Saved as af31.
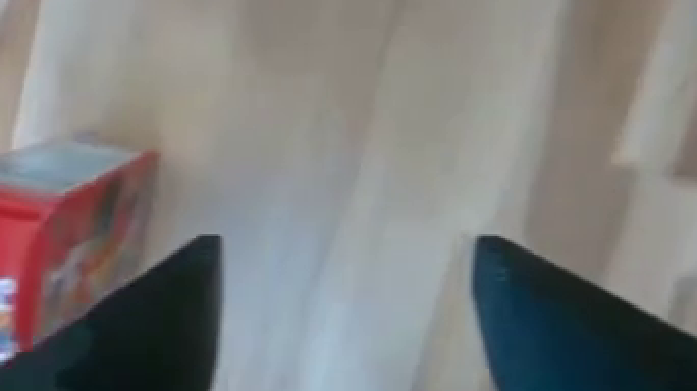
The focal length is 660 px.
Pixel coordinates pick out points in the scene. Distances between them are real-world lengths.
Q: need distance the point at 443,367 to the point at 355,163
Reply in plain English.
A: Measured point to point, the point at 443,367 and the point at 355,163 are 10.4 centimeters apart.
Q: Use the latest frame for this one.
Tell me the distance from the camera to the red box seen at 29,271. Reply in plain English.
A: From where the picture was taken, the red box seen at 29,271 is about 18.1 centimeters away.
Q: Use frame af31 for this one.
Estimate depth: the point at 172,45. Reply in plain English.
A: The z-distance from the camera to the point at 172,45 is 28.6 centimeters.
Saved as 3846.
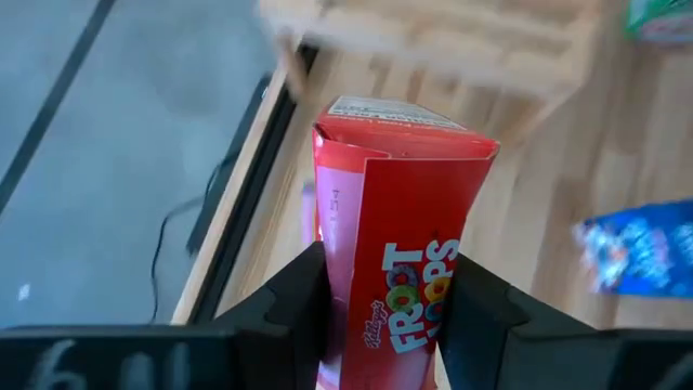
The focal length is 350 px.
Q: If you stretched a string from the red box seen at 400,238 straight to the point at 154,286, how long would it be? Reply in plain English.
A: The distance separating the red box seen at 400,238 and the point at 154,286 is roughly 141.4 centimeters.
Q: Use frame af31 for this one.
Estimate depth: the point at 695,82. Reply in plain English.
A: The camera sees the point at 695,82 at a depth of 29.0 centimeters.
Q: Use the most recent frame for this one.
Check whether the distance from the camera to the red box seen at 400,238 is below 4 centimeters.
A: nope
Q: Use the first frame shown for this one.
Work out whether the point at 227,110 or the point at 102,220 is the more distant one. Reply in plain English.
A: Ranking the point at 227,110 and the point at 102,220 by depth, the farther comes out as the point at 227,110.
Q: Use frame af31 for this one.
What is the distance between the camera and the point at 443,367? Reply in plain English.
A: Looking through the camera, the point at 443,367 is about 31.6 centimeters away.
